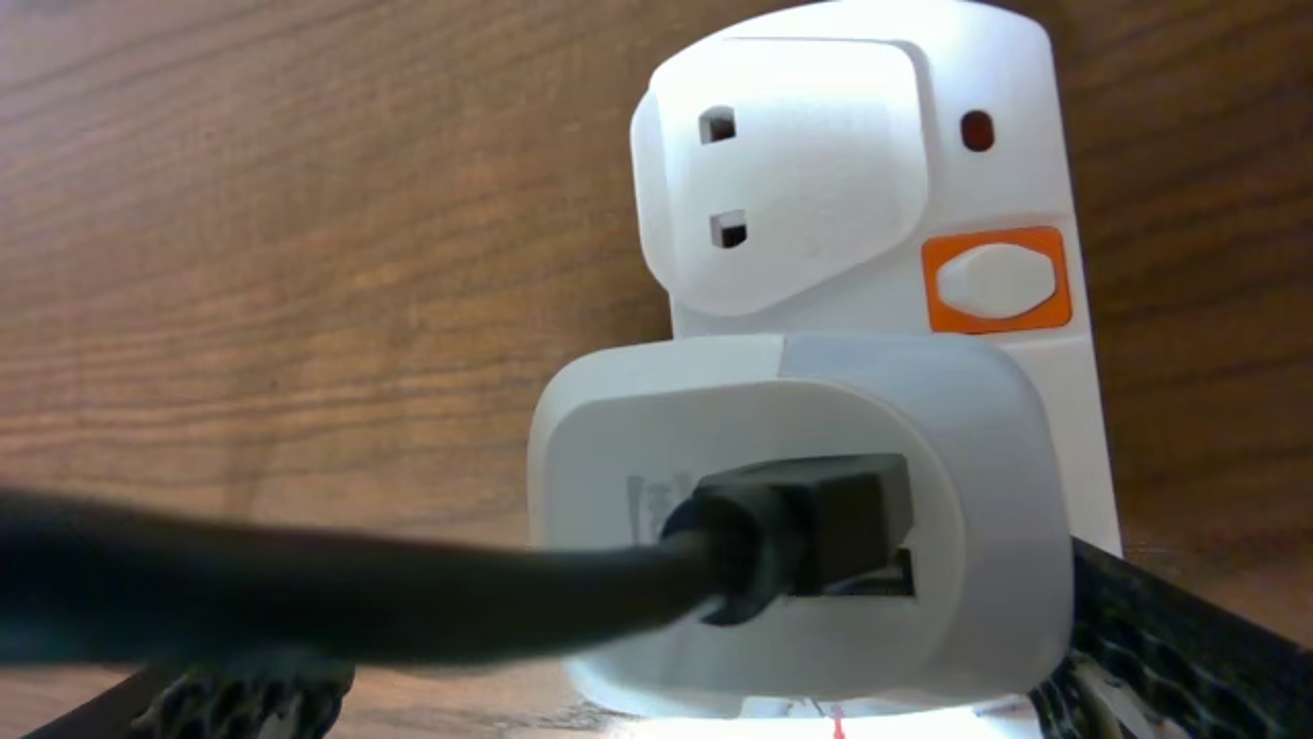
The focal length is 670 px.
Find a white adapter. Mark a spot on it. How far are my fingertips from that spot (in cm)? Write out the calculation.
Where the fingertips would meet: at (648, 611), depth ≈ 9.5 cm
White adapter: at (854, 187), depth ≈ 10.5 cm
Forward = object depth - fingertip depth = 10.5 - 9.5 = 1.0 cm
Right of the fingertips ≈ 3.3 cm
Down from the fingertips ≈ -6.3 cm
Total distance = sqrt(forward^2 + right^2 + down^2) = sqrt(1.0^2 + 3.3^2 + (-6.3)^2) = 7.2 cm
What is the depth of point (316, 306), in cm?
18.5
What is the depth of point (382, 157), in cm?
17.8
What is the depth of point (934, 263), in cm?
10.3
